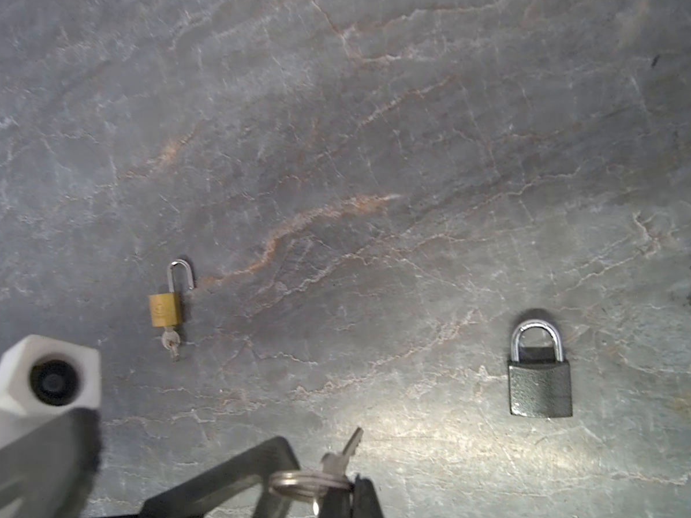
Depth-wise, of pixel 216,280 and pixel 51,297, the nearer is pixel 216,280.
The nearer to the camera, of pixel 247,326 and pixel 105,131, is pixel 247,326.
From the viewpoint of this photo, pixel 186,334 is 12.3 inches away.
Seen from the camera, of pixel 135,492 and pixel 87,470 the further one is pixel 135,492.
